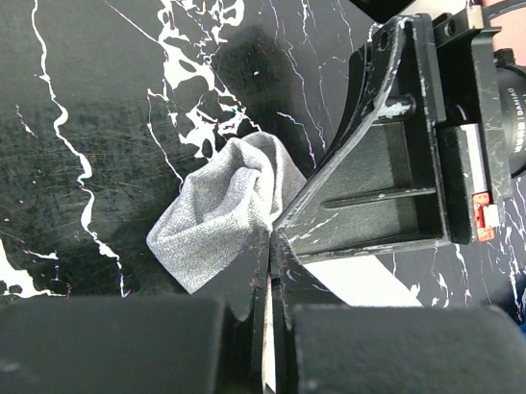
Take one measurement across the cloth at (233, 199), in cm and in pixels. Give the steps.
Physical size ≈ 8.3 cm
Edges: (161, 261), (287, 153)
Apparent size = √((287 - 161)² + (261 - 153)²) = 166 px
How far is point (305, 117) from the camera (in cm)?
23.7
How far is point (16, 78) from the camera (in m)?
0.145
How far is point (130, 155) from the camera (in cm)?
16.9
